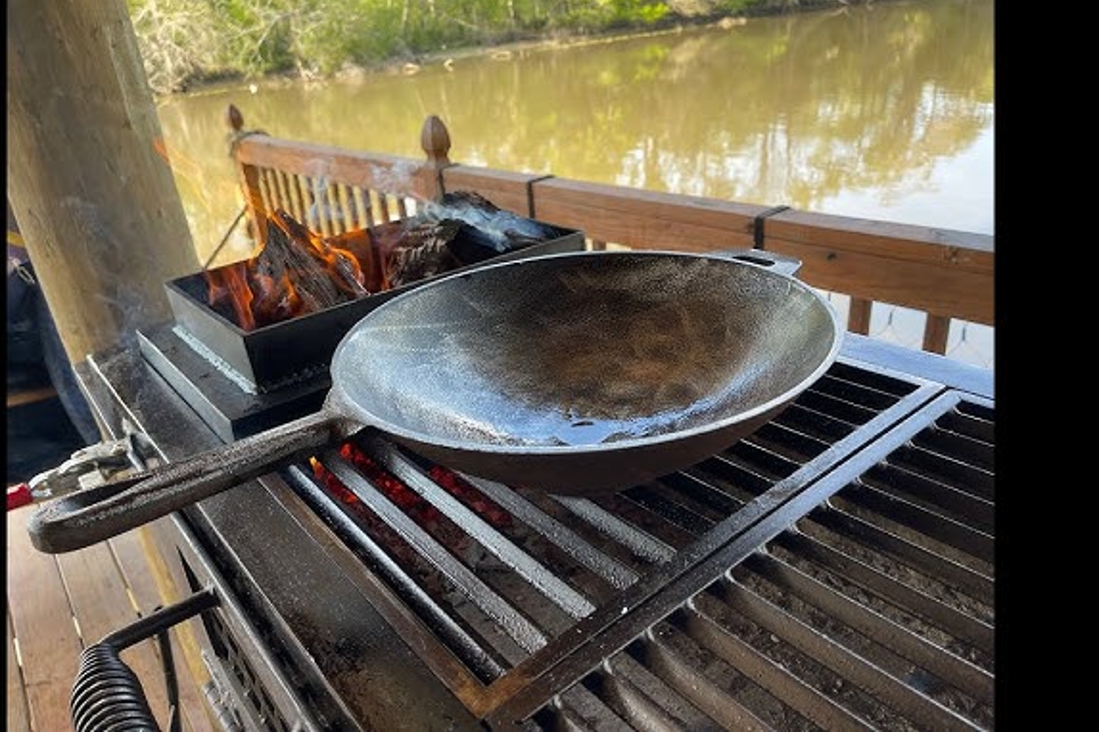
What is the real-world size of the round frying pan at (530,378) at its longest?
approximately 58.0 cm
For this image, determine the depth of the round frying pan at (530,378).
approximately 69.3 cm
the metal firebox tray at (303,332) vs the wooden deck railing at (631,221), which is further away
the wooden deck railing
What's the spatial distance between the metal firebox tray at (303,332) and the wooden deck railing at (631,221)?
approximately 66.3 cm
